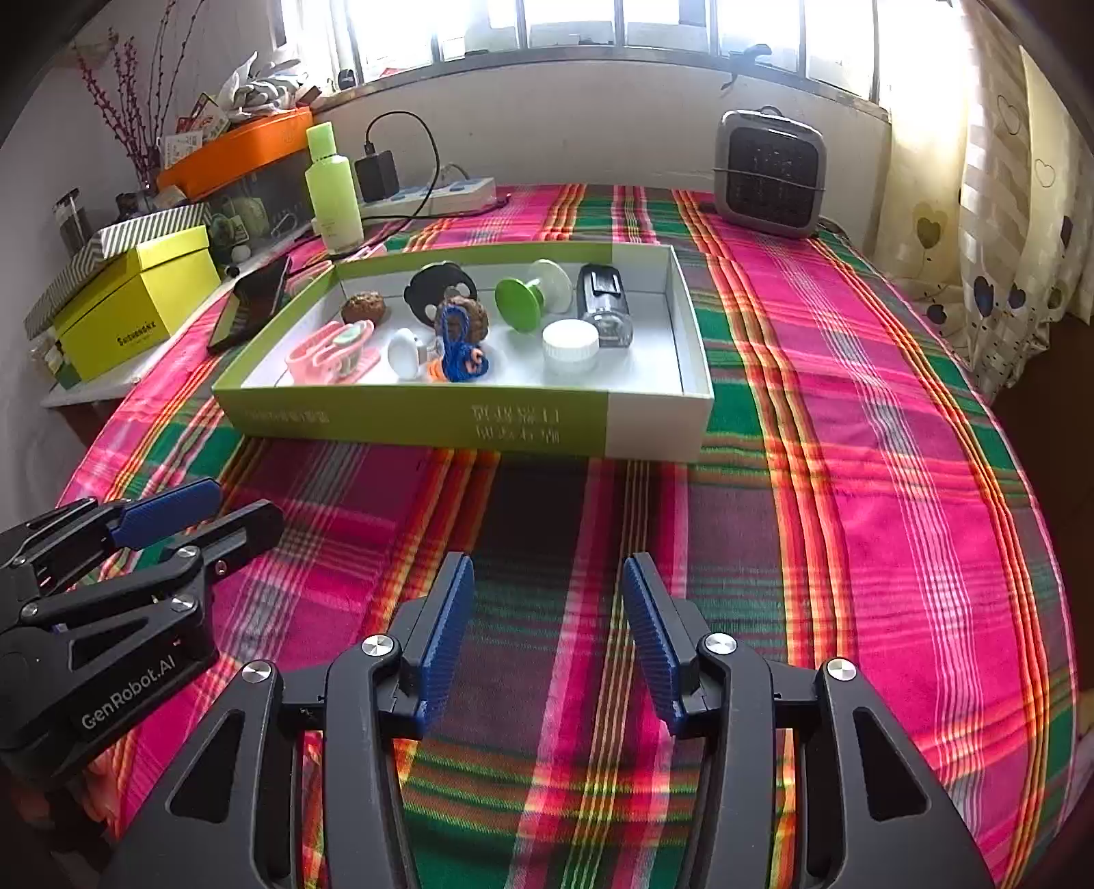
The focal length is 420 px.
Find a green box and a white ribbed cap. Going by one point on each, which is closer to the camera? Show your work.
Green box: at (643, 405), depth ≈ 14.3 cm
White ribbed cap: at (571, 344), depth ≈ 18.8 cm
Depths: 14.3 < 18.8
Closer to the camera: green box
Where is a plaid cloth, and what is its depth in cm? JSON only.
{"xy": [856, 511], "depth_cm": 13.9}
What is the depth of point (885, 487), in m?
0.143
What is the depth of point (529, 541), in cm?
14.7
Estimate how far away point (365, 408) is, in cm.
16.3
